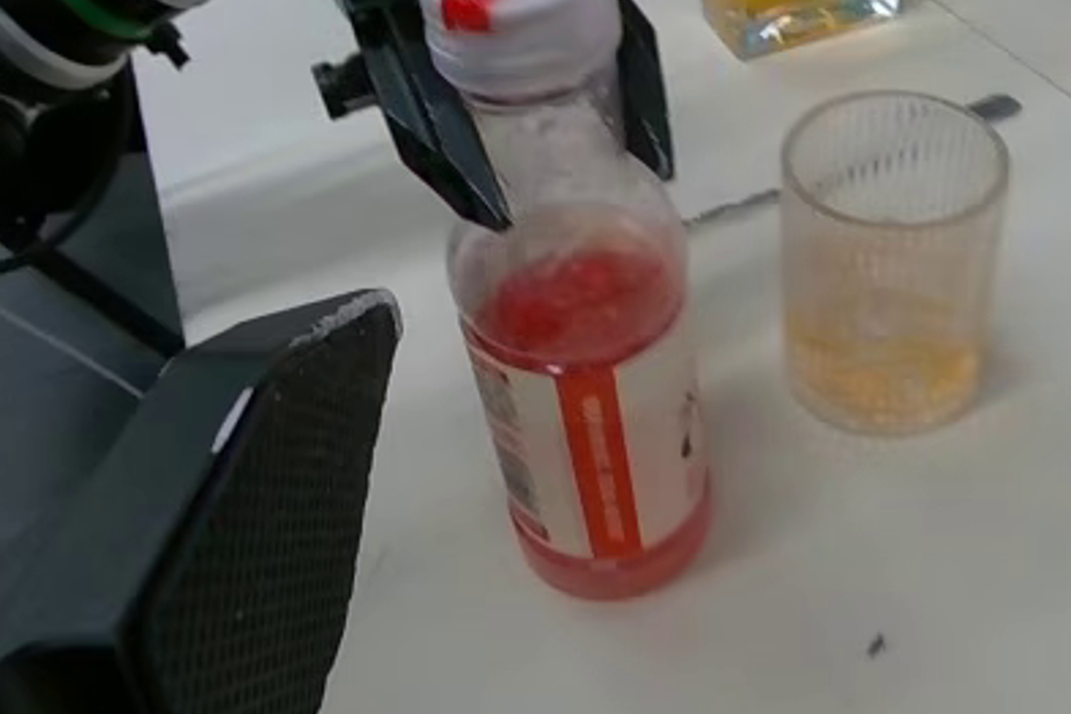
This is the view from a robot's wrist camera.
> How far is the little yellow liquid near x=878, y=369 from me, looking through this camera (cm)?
34.2 centimeters
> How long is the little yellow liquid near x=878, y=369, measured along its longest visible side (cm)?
6.3 centimeters
